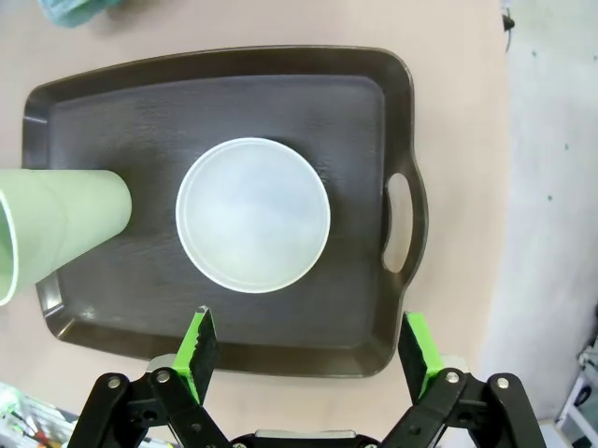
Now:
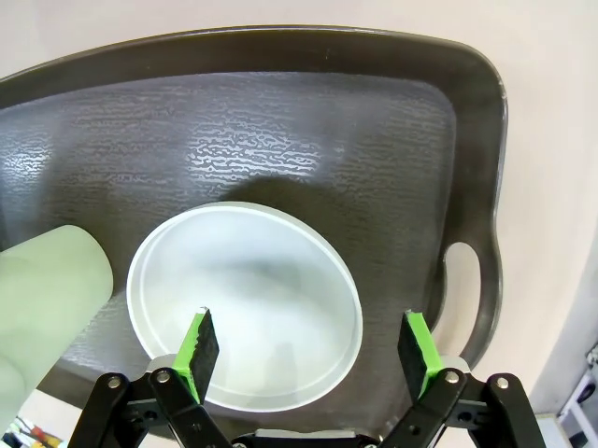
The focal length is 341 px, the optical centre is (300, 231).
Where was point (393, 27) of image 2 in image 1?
[342, 46]
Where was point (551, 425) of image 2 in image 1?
[551, 430]
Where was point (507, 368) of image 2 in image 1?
[459, 286]
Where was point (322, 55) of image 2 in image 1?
[299, 63]
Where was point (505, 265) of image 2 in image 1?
[436, 195]
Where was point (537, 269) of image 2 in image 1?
[463, 199]
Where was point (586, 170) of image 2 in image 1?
[489, 125]
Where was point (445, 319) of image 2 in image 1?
[395, 234]
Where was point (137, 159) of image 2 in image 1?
[181, 131]
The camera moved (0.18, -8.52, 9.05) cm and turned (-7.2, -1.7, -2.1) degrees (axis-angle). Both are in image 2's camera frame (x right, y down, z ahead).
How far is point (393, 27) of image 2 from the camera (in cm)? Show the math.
Match in image 1: (342, 46)
Lens distortion: too large to triangulate
Depth ≈ 15.0 cm
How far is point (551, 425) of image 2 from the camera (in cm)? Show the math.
Match in image 1: (551, 430)
Lens distortion: too large to triangulate
Depth ≈ 127.8 cm
